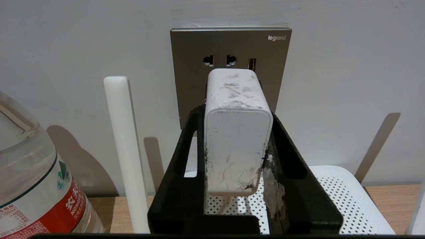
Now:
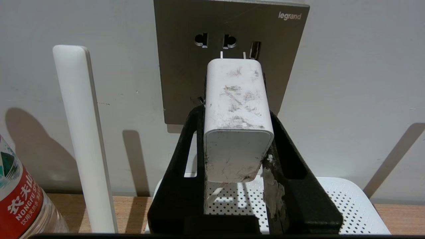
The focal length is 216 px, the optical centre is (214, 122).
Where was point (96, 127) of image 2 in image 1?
[135, 135]
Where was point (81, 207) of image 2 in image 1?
[109, 208]
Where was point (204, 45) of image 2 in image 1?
[210, 64]
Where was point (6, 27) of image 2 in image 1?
[52, 61]
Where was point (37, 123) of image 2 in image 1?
[71, 137]
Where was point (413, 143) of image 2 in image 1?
[391, 130]
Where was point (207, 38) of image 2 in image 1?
[213, 59]
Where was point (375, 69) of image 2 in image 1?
[350, 72]
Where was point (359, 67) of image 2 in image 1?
[337, 71]
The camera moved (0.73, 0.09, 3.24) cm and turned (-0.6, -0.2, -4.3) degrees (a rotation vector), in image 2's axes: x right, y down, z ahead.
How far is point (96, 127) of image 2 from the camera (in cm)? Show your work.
Same point in image 1: (135, 135)
Lens distortion: small
Corrected for the turn = (135, 135) rotated by (0.6, 0.2, 4.3) degrees = (135, 127)
Shift in x = 135 - 96 = 39 px
Pixels from centre = 135 - 214 = -79 px
Depth = (focal length * move right - pixels from centre * move ahead) / shift = (216 * 0.73 - (-79) * 3.24) / 39 = (157.68 - (-255.96)) / 39 = 413.64 / 39 = 10.6 cm
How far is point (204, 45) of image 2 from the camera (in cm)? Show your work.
Same point in image 1: (210, 64)
Lens distortion: small
Corrected for the turn = (210, 64) rotated by (0.6, 0.2, 4.3) degrees = (215, 61)
Shift in y = 61 - 45 = 16 px
Pixels from centre = 61 - 122 = -61 px
Depth = (focal length * move down - pixels from centre * move ahead) / shift = (216 * 0.09 - (-61) * 3.24) / 16 = (19.44 - (-197.64)) / 16 = 217.08 / 16 = 13.6 cm
